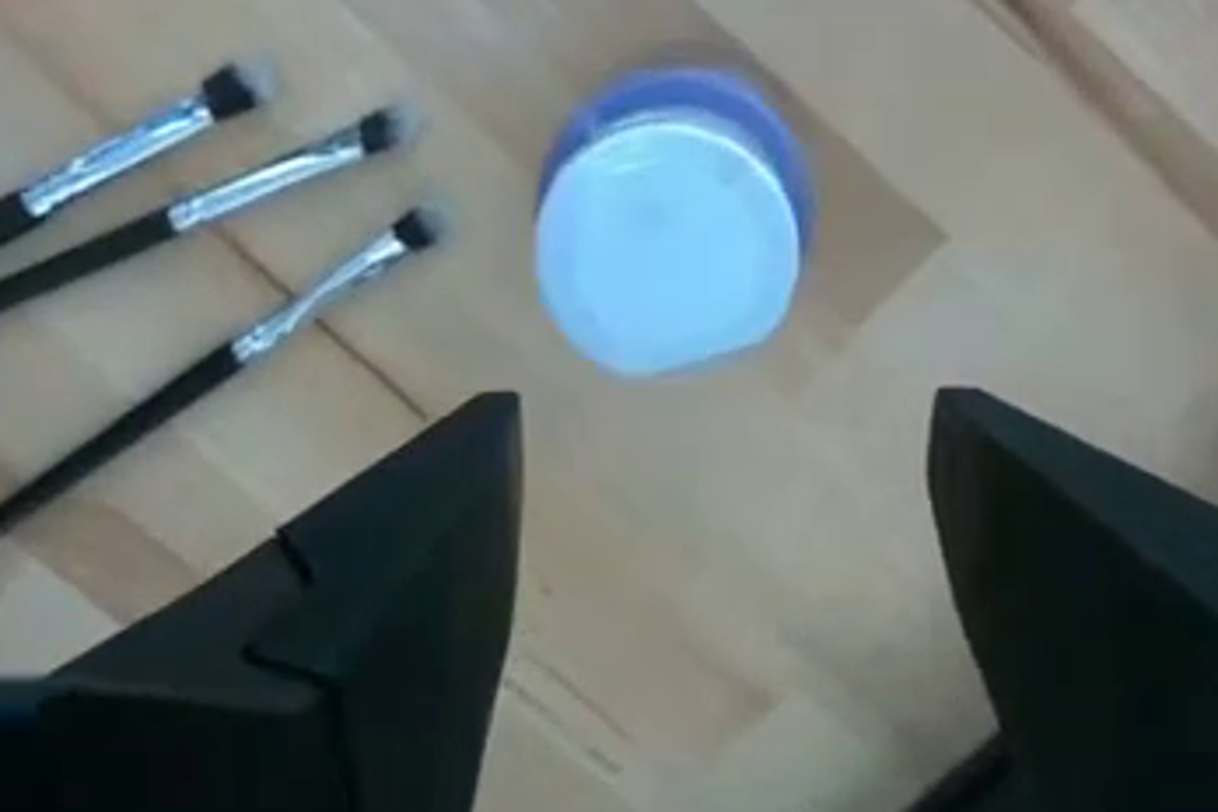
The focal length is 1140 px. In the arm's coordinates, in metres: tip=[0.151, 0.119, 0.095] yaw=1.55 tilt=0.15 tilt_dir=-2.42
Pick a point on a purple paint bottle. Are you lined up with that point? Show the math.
Purple paint bottle: pixel (670, 222)
Going straight down, the gripper lands at: (761, 212)
Gap right in the picture ≈ -0.009 m
Gap up in the picture ≈ 0.020 m
Picture right, in the arm's axes = (cos(yaw), sin(yaw)) = (cos(1.55), sin(1.55)) = (0.021, 1.000)
Picture up, in the arm's axes = (-sin(yaw), cos(yaw)) = (-1.000, 0.021)
Move = gap right × picture right + gap up × picture up = -0.009 × (0.021, 1.000) + 0.020 × (-1.000, 0.021) = (-0.020, -0.009) m
Target = tip + move = (0.151, 0.119) + (-0.020, -0.009) = (0.131, 0.110) m
Length of the move = √((-0.020)² + (-0.009)²) = 0.022 m
Lined up (within 0.02 m)? 0.022 ≥ 0.02, so no
